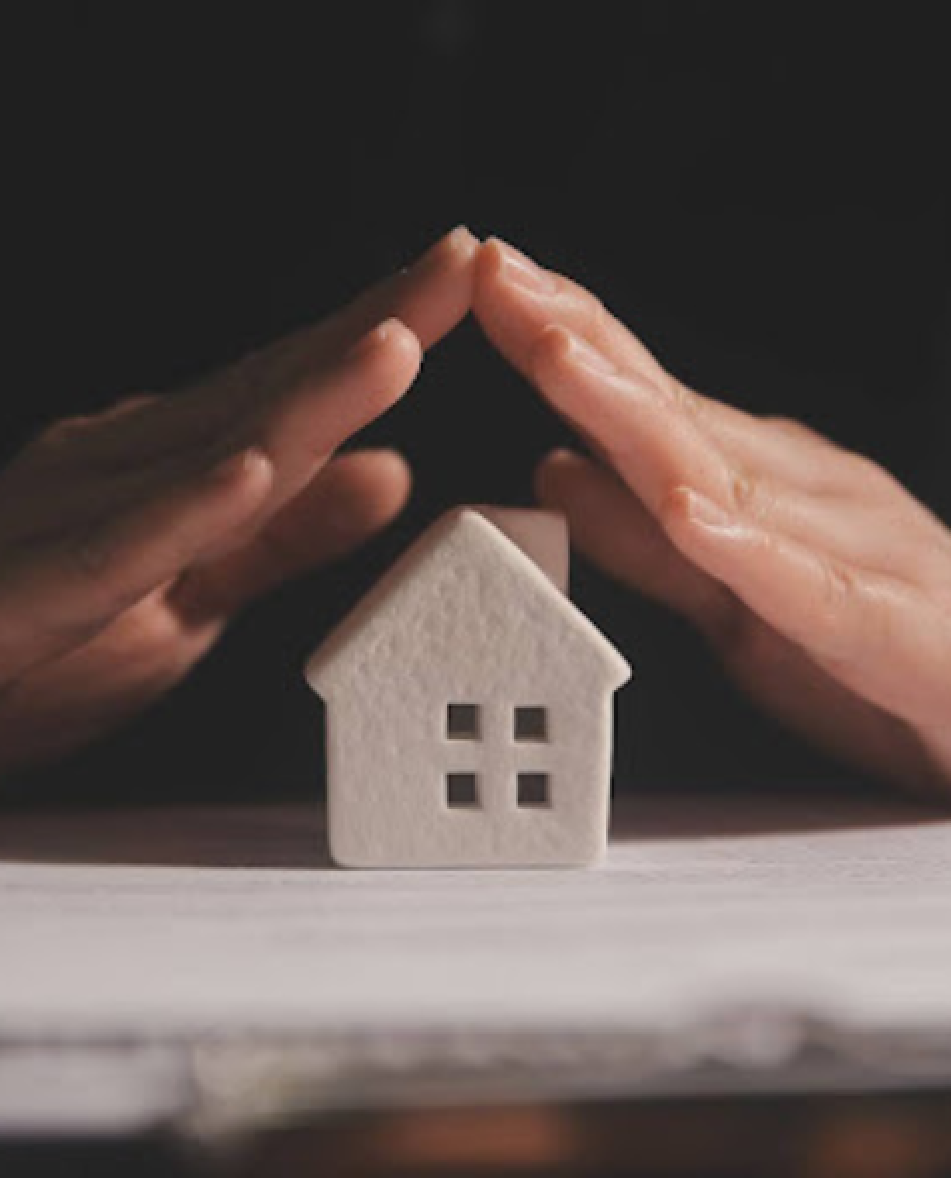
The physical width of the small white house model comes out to 5.5 cm.
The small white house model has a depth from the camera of 48.2 cm.
